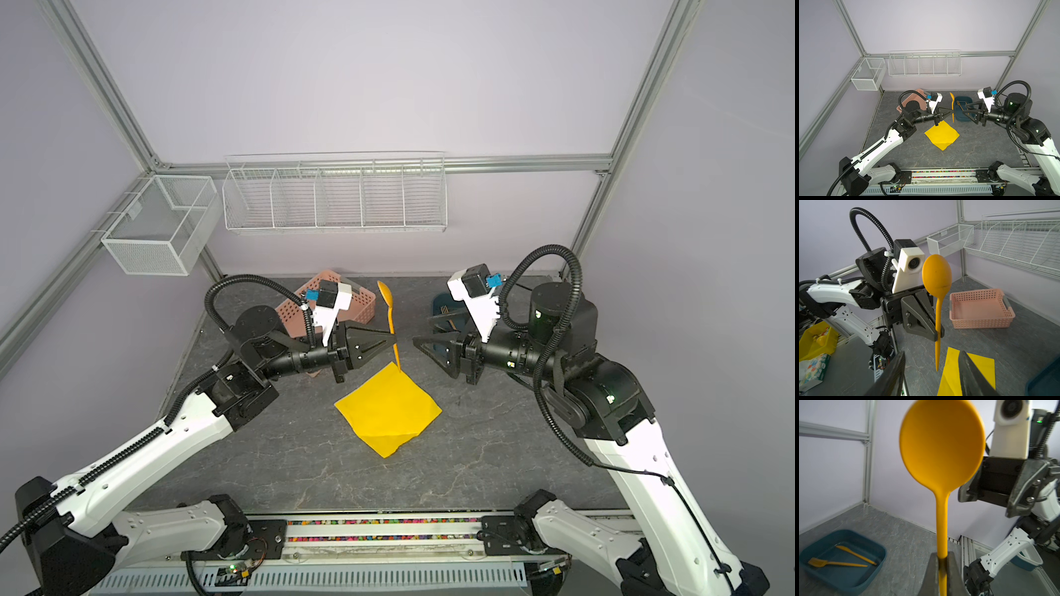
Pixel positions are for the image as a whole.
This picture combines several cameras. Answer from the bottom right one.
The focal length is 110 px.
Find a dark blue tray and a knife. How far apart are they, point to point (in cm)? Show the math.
Dark blue tray: pixel (849, 581), depth ≈ 37.7 cm
Knife: pixel (856, 554), depth ≈ 45.2 cm
Gap across the image ≈ 6.1 cm
Depth gap = 45.2 − 37.7 = 7.5 cm
Straight-line distance = √(gap across the image² + depth gap²) = √(6.1² + 7.5²) = 9.7 cm
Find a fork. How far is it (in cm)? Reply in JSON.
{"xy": [817, 562], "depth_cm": 38.8}
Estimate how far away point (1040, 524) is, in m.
0.373
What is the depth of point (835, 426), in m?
0.489
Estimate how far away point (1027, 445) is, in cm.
14.4
